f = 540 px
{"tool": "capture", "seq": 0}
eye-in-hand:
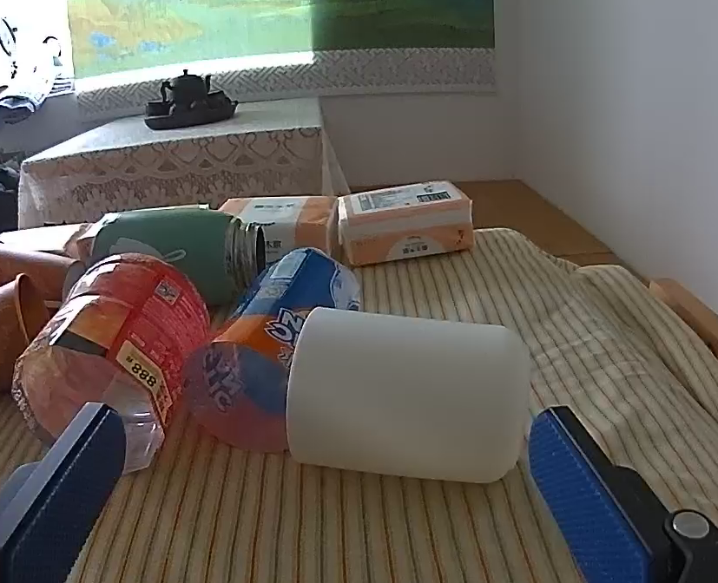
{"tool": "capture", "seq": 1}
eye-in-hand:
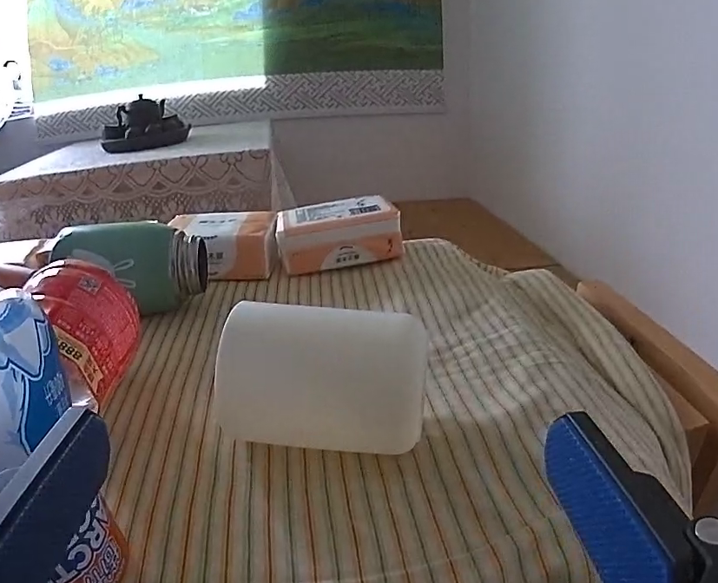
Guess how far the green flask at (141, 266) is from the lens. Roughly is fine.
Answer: Around 39 cm
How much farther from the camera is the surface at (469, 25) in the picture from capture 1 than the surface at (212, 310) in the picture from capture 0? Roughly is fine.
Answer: 127 cm
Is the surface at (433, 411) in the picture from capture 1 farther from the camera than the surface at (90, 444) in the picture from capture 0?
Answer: Yes
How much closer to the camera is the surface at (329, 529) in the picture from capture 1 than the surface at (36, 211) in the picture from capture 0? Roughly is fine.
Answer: 86 cm
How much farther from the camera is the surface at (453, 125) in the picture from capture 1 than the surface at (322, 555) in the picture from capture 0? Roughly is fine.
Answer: 162 cm
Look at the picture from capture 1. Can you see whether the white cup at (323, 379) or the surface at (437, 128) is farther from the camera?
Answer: The surface at (437, 128)
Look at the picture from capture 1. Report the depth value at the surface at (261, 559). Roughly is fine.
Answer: Around 21 cm
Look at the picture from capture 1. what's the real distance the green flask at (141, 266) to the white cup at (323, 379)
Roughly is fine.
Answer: Around 22 cm
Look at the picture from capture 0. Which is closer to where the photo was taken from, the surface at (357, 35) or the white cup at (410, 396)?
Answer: The white cup at (410, 396)
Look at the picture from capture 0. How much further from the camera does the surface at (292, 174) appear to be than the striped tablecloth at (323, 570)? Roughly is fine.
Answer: Around 90 cm
